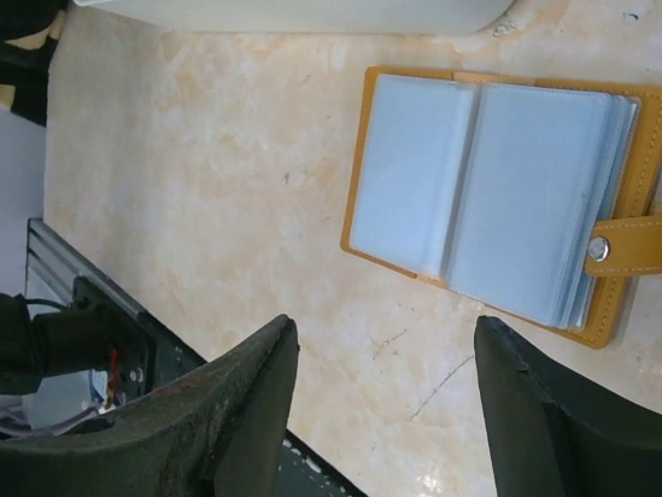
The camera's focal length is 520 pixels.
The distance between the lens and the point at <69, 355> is 52.9 cm.
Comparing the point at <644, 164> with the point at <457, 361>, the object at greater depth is the point at <457, 361>.
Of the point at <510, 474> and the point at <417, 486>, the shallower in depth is the point at <510, 474>.
